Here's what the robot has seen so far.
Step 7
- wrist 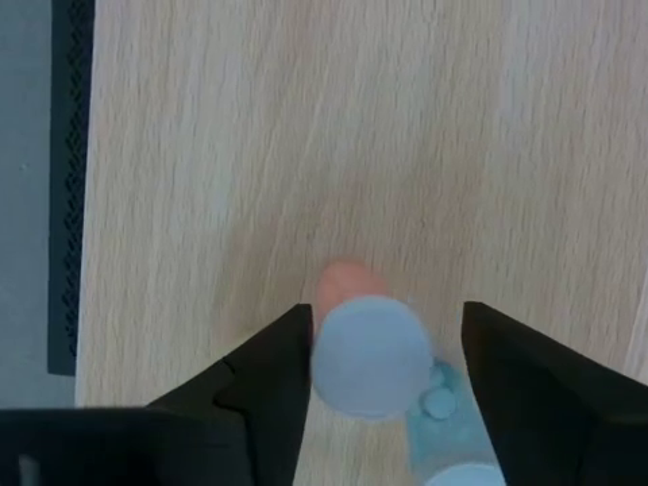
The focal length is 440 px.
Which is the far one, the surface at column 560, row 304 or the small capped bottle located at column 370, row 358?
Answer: The surface at column 560, row 304.
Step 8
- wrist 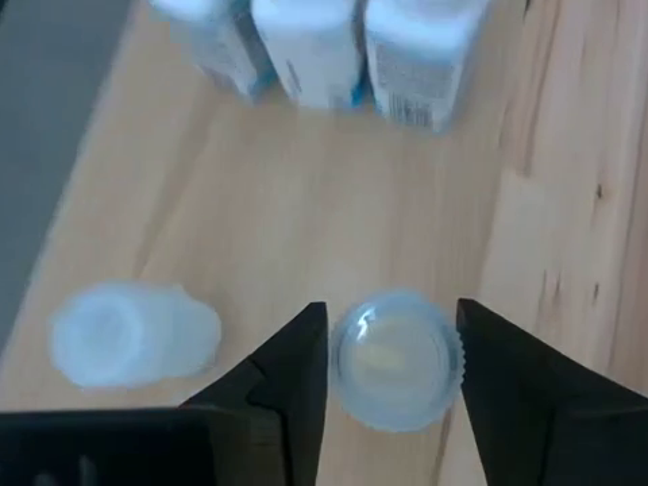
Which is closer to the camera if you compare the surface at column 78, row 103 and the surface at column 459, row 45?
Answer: The surface at column 459, row 45.
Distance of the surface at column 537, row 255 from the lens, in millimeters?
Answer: Approximately 317 millimeters.
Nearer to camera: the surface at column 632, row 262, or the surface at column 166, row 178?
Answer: The surface at column 166, row 178.
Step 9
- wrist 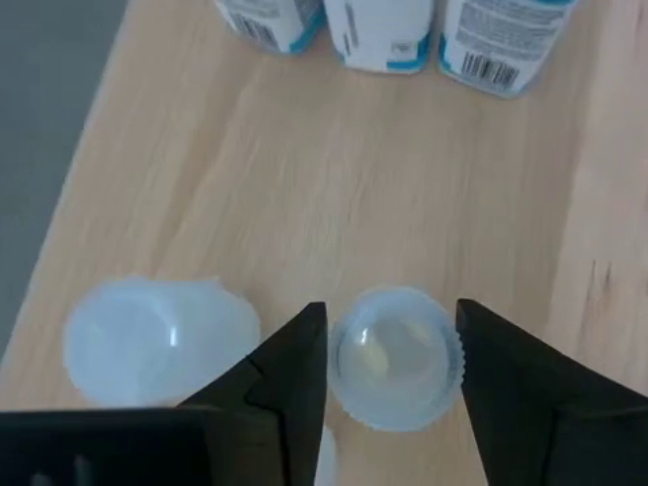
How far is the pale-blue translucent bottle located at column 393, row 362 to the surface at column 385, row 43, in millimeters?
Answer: Approximately 113 millimeters.
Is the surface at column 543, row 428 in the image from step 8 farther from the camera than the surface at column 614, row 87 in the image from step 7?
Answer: No.
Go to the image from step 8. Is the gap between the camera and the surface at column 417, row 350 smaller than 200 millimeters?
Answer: Yes.
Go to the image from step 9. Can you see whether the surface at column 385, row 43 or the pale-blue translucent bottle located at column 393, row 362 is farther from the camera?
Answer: The surface at column 385, row 43.
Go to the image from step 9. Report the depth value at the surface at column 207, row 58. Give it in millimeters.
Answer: Approximately 184 millimeters.
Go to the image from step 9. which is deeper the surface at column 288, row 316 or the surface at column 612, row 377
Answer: The surface at column 612, row 377.
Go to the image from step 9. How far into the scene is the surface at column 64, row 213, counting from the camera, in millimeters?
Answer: Approximately 181 millimeters.
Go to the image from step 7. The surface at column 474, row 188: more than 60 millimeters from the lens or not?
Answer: Yes.
